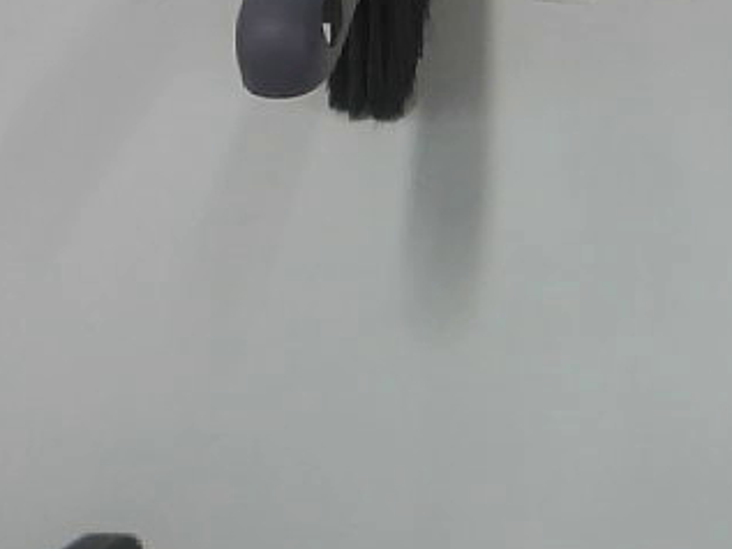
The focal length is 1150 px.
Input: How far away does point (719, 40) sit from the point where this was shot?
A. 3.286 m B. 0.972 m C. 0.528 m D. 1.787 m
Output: C
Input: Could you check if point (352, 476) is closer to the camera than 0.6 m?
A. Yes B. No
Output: A
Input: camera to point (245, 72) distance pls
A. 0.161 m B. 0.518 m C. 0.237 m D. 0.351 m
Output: D
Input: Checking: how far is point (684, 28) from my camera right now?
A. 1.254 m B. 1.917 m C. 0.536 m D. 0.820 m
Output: C
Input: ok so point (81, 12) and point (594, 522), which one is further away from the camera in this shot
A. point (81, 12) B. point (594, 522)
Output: A
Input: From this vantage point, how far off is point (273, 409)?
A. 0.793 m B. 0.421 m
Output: B
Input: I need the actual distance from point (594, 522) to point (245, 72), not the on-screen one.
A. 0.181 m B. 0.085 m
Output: A
